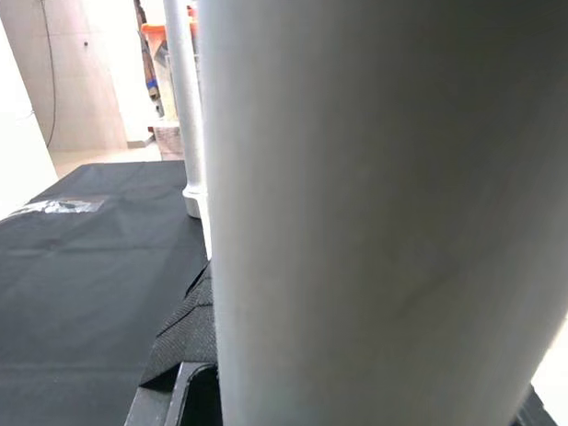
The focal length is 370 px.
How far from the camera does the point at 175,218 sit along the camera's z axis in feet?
1.776

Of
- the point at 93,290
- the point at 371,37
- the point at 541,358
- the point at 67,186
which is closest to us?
the point at 371,37

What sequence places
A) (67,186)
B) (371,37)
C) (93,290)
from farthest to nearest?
(67,186)
(93,290)
(371,37)

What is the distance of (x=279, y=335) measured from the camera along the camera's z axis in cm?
5.4

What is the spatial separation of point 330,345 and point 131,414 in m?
0.035

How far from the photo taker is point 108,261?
449 millimetres

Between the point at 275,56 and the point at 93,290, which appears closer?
the point at 275,56

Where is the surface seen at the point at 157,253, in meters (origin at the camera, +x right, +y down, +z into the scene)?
(-0.155, 0.050, 0.460)

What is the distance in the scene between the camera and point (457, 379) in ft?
0.184

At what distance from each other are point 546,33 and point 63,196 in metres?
0.728

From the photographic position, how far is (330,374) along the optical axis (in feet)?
0.180

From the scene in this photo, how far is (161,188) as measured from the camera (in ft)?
2.121

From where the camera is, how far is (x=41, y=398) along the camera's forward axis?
28.6cm

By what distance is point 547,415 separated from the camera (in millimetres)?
65

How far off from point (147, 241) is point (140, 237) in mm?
18

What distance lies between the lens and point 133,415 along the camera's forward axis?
6.0 cm

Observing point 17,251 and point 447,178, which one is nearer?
point 447,178

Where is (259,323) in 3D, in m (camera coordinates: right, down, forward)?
(-0.004, 0.016, 0.054)

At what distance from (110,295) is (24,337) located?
8.0 cm

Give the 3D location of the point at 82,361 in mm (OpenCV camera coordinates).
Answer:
(-170, 125, 316)

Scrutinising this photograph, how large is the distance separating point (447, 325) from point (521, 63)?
34 mm

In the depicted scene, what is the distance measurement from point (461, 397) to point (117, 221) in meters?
0.555
